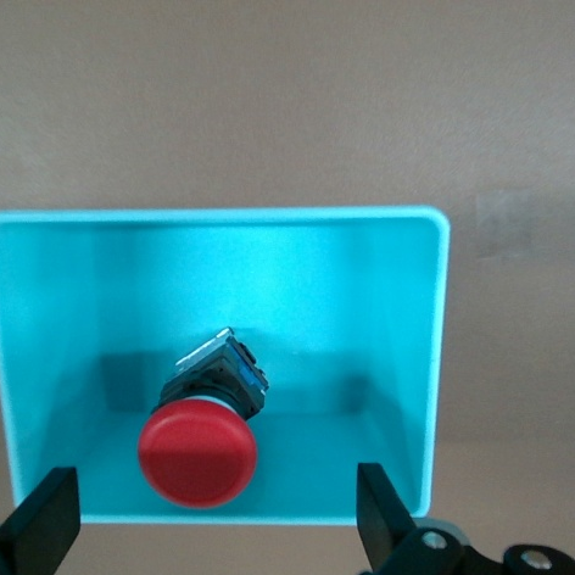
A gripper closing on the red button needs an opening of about 37 millimeters.
